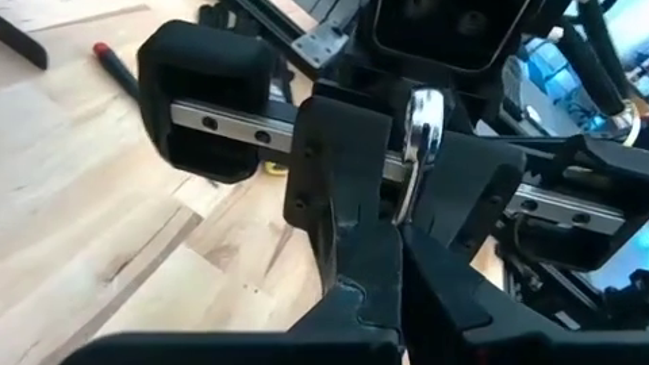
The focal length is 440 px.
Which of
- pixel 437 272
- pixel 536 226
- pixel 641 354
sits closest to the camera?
pixel 641 354

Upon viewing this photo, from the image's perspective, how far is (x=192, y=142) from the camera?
0.592 ft

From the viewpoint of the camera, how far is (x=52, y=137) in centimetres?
34.3

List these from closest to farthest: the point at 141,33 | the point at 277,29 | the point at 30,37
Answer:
the point at 30,37 < the point at 141,33 < the point at 277,29

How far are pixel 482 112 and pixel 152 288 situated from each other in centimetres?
25.7

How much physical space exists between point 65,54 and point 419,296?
0.423 m

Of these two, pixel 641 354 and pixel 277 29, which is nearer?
pixel 641 354

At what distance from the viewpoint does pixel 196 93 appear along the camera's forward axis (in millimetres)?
162

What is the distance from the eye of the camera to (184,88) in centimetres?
16.1

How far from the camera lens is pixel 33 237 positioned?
293mm

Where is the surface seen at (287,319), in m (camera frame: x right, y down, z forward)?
(-0.029, 0.111, 0.361)

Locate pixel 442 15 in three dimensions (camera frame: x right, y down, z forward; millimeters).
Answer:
(39, -55, 140)

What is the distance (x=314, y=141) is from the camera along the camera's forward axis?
14.1cm

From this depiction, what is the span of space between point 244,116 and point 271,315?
23.4 centimetres

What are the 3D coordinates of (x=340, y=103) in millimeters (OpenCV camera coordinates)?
(5, -25, 137)

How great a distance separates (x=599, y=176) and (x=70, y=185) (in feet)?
1.092

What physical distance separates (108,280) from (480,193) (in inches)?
10.32

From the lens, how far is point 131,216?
0.340 metres

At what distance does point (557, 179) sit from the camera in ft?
0.513

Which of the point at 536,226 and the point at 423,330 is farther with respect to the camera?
the point at 536,226

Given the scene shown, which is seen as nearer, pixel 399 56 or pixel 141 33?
pixel 399 56

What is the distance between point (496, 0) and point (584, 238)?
0.103 m

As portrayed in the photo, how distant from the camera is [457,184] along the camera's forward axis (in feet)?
0.427
